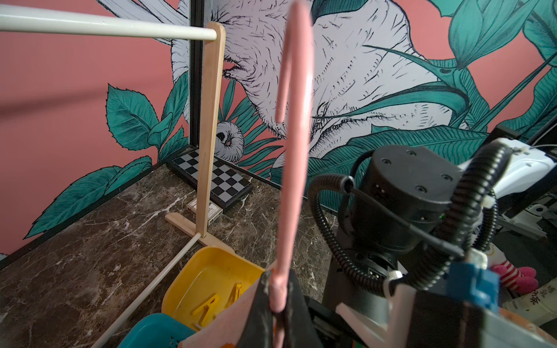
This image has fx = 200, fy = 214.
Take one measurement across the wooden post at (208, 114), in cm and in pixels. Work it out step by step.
True span ≈ 43.3 cm
Edges: (198, 232), (216, 22)
Span in pixels = √((216 - 198)² + (232 - 22)²) = 211 px
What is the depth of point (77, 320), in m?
0.351
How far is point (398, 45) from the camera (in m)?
0.505
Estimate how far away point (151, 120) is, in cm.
64.6
